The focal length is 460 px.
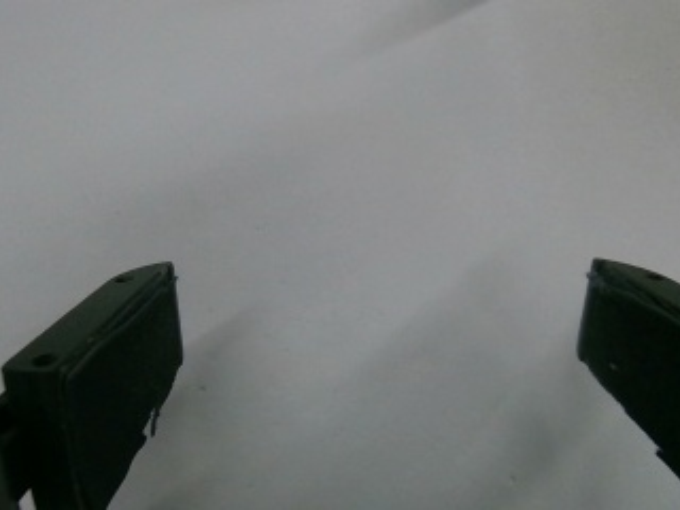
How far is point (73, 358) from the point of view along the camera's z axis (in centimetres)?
6.0

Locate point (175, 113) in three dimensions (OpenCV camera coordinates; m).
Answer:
(-0.055, -0.047, 0.153)

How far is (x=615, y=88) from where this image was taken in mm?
171

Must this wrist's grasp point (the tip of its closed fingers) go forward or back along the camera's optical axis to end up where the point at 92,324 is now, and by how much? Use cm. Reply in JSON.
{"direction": "back", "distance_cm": 4.6}

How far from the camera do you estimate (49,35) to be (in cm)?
17.0

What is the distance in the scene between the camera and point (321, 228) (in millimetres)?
133

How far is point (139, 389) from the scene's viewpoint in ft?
0.246

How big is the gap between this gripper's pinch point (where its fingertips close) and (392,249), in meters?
0.020

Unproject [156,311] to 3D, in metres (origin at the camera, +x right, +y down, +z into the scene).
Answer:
(-0.032, 0.010, 0.080)

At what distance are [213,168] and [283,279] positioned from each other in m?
0.045

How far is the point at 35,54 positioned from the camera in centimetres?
16.4

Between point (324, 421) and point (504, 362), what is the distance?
0.047 metres

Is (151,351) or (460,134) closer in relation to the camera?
(151,351)

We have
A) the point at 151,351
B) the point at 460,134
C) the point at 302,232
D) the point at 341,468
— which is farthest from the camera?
the point at 460,134

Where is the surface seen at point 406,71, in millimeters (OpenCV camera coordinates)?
(24, -68, 169)

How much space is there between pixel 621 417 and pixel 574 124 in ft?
0.323

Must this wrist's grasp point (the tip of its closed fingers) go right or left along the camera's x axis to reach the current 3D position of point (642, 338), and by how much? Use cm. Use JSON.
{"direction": "right", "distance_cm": 4.1}

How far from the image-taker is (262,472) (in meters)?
0.100

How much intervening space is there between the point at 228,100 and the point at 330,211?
57 mm

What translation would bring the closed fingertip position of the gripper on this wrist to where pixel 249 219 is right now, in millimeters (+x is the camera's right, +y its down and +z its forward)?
(-34, -18, 19)

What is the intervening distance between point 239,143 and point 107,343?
0.311 ft

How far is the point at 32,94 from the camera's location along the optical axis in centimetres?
15.4

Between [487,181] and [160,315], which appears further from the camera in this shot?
[487,181]

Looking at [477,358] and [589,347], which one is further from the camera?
[477,358]

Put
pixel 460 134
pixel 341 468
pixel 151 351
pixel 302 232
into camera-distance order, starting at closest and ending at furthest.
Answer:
pixel 151 351
pixel 341 468
pixel 302 232
pixel 460 134

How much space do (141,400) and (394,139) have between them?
0.110 metres

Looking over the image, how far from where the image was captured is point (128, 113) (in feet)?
0.498
